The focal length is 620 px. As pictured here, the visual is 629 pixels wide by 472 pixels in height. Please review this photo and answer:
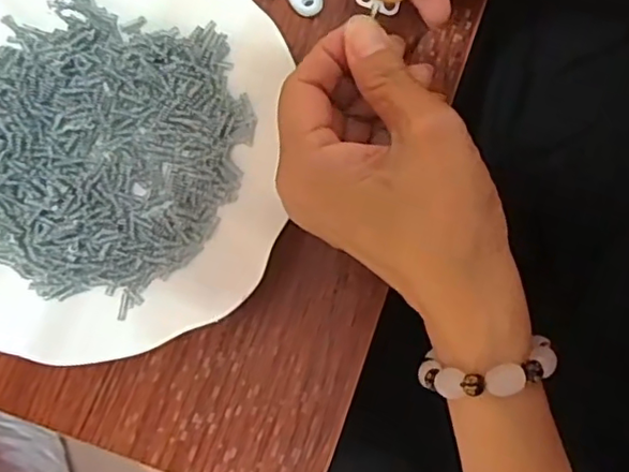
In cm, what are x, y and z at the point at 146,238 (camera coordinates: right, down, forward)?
(-7.4, 0.0, 30.2)

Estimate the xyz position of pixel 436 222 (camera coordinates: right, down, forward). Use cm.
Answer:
(4.3, -0.5, 21.5)

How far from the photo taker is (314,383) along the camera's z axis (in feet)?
0.97

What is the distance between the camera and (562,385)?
38.4cm

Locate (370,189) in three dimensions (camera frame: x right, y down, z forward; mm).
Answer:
(20, -16, 216)

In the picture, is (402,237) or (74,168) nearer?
(402,237)

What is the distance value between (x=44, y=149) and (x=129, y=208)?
48 mm

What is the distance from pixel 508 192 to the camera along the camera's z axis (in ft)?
1.38

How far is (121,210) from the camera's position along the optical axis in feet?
1.00

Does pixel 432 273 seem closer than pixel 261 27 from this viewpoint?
Yes

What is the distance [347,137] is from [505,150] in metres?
0.19

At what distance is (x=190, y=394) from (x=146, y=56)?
0.513ft

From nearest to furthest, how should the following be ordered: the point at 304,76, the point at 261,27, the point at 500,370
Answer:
the point at 500,370
the point at 304,76
the point at 261,27

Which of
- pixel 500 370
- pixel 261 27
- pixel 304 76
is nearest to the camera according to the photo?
pixel 500 370

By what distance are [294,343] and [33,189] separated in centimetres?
13.7

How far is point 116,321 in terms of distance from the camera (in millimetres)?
291

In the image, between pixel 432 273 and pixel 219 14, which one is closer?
pixel 432 273

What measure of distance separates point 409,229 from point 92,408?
176mm

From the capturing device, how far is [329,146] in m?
0.23

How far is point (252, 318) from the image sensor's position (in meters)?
0.30

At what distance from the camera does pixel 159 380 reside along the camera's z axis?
0.31 m

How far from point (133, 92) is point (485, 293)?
0.628ft

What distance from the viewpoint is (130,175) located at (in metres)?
0.31
